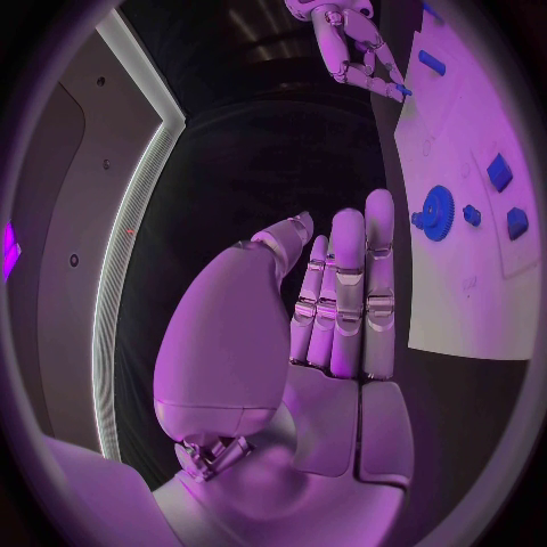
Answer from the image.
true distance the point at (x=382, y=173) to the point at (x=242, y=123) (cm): 96.2
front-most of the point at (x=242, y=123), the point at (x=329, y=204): point at (x=329, y=204)
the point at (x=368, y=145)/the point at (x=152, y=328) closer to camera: point at (x=368, y=145)
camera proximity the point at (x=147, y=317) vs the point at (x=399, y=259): point at (x=399, y=259)
